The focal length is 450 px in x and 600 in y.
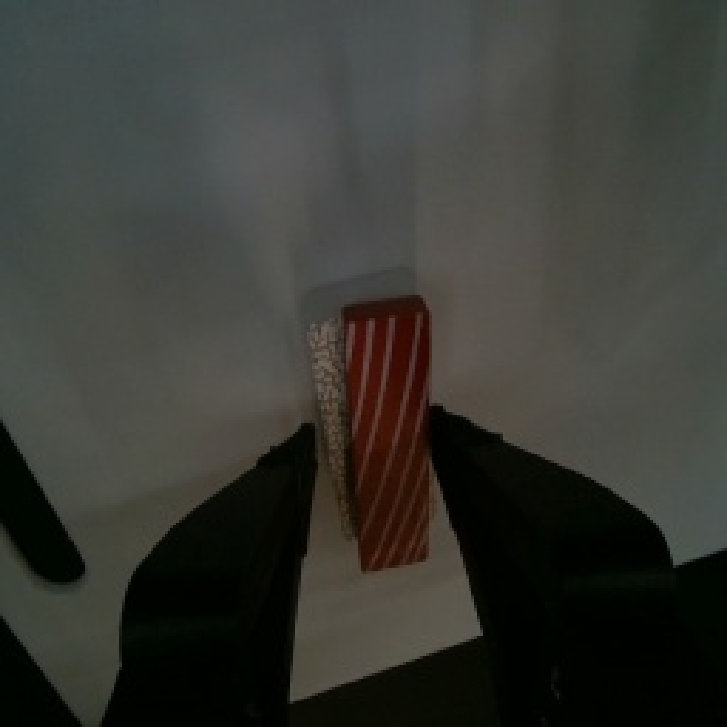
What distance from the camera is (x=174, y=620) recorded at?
69 mm

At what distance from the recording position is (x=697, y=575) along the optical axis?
239 millimetres

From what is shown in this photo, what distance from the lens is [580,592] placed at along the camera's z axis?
0.232ft

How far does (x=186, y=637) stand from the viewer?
0.069 metres

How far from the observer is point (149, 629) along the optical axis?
69 millimetres

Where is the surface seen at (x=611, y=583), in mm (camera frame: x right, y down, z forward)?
(40, 26, 71)

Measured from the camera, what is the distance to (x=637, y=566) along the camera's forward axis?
71 millimetres

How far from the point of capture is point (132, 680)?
0.224 feet

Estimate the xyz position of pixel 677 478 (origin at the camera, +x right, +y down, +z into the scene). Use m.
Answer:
(0.144, 0.039, 0.204)

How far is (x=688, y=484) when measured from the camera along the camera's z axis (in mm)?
205

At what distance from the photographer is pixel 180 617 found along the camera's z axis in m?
0.069
